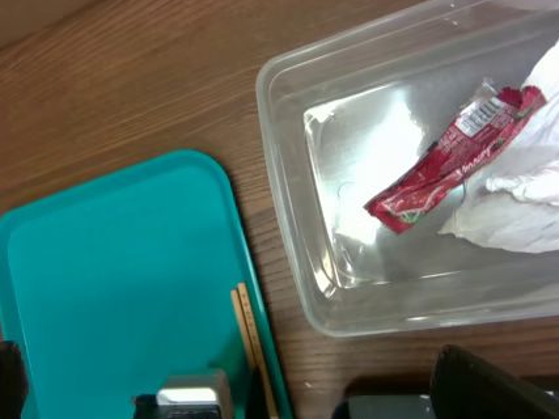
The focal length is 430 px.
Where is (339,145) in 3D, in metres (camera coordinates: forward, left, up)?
(0.372, -0.050, 0.054)

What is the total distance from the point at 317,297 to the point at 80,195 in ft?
0.86

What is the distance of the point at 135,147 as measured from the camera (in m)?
0.42

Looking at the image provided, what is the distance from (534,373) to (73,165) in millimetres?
455

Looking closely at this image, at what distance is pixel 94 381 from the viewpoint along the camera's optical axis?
42.4 cm

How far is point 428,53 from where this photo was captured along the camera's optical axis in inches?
13.85

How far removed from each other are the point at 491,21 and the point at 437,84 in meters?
0.06

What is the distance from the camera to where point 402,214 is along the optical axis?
1.131 ft

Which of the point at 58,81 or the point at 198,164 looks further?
the point at 58,81

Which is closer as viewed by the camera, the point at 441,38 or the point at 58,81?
the point at 441,38

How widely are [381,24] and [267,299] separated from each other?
0.784ft

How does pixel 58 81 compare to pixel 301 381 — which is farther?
pixel 58 81

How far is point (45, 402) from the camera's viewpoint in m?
0.44

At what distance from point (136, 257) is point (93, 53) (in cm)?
22.4

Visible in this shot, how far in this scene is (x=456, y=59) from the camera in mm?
353

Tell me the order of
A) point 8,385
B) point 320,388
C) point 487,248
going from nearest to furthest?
point 8,385 → point 487,248 → point 320,388

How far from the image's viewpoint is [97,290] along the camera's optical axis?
42.5 cm

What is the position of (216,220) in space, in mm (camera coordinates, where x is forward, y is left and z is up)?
(396, 60, -11)

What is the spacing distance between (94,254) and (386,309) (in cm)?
29.0

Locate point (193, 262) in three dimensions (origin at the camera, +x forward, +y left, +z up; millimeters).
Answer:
(401, 83, -51)

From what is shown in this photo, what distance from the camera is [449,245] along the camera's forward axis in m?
0.35

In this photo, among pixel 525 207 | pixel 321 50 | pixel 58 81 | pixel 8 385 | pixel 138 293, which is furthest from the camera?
pixel 58 81

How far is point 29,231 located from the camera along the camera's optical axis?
0.45m
